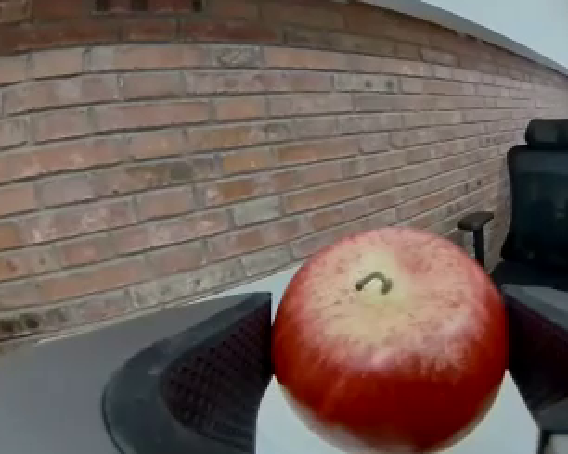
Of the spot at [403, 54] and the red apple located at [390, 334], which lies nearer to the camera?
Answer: I'd say the red apple located at [390, 334].
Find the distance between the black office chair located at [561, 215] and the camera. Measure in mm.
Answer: Maybe 772 mm.
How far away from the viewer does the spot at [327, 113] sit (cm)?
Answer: About 66.0 cm from the camera.
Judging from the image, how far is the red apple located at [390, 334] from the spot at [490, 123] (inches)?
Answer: Close to 52.0 in.
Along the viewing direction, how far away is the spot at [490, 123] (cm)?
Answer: Looks like 94.0 cm.
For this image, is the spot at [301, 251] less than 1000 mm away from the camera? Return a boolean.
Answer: True
